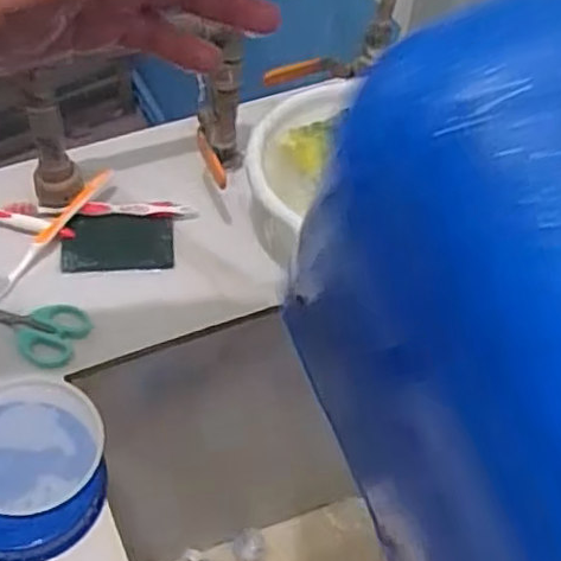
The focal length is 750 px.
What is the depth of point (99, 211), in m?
0.696
